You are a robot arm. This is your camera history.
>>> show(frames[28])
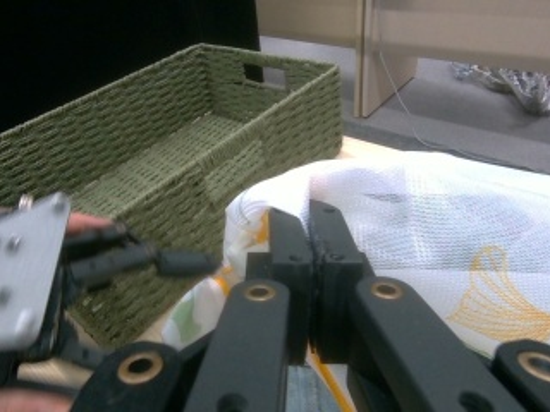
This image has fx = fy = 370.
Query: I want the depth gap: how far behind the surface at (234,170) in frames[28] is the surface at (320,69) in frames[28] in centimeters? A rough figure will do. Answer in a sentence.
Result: That's about 7 centimetres.
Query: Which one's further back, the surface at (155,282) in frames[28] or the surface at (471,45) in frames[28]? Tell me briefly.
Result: the surface at (471,45) in frames[28]
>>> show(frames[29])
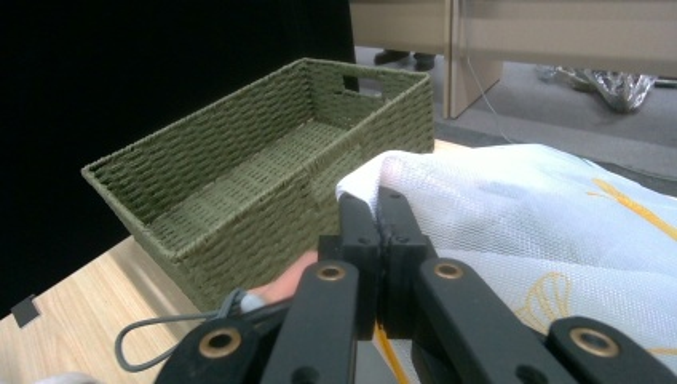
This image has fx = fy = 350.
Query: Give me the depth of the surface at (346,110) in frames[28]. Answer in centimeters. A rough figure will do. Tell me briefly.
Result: Looks like 188 centimetres.
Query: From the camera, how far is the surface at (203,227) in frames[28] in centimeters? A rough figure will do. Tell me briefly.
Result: Depth: 36 centimetres.
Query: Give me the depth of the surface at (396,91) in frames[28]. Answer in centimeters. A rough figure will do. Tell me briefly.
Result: Around 191 centimetres.
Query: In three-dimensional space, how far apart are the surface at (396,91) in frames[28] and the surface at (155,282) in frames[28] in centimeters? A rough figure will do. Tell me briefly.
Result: Estimated: 185 centimetres.
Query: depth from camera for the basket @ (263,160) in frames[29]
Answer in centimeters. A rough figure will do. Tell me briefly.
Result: About 59 centimetres from the camera.
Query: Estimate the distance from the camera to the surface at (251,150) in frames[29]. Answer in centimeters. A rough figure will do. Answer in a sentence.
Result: It's 60 centimetres away.
